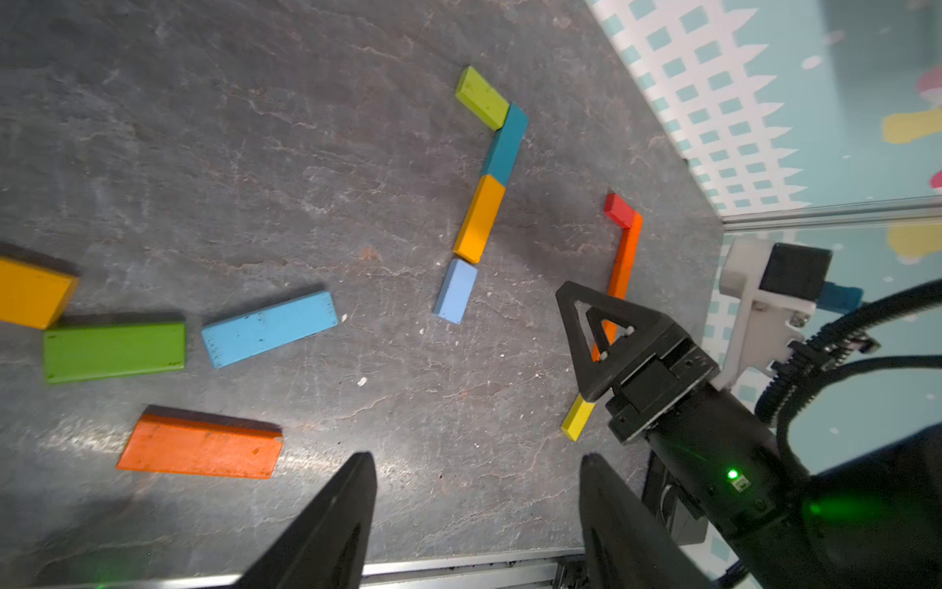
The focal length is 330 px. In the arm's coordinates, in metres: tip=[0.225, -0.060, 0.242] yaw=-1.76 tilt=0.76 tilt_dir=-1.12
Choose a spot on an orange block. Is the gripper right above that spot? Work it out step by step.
Orange block: at (171, 444)
Where the gripper would land: (311, 339)
Error right in the picture ≈ -0.089 m
Error up in the picture ≈ -0.054 m
Picture right, in the arm's axes = (cos(yaw), sin(yaw)) = (cos(-1.76), sin(-1.76)) = (-0.188, -0.982)
Picture up, in the arm's axes = (-sin(yaw), cos(yaw)) = (0.982, -0.188)
Move = error right × picture right + error up × picture up = -0.089 × (-0.188, -0.982) + (-0.054) × (0.982, -0.188) = (-0.036, 0.098) m
Goal = tip + move = (0.225, -0.060) + (-0.036, 0.098) = (0.189, 0.038) m
Distance to move = √((-0.036)² + 0.098²) = 0.104 m
Lined up (within 0.02 m)? 0.104 ≥ 0.02, so no
